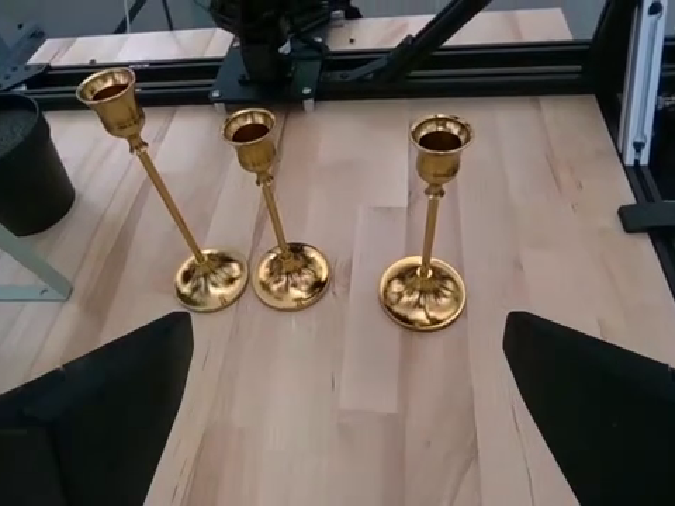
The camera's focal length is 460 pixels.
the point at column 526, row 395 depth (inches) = 4.0
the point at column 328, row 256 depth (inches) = 15.7
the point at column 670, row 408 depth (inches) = 2.6
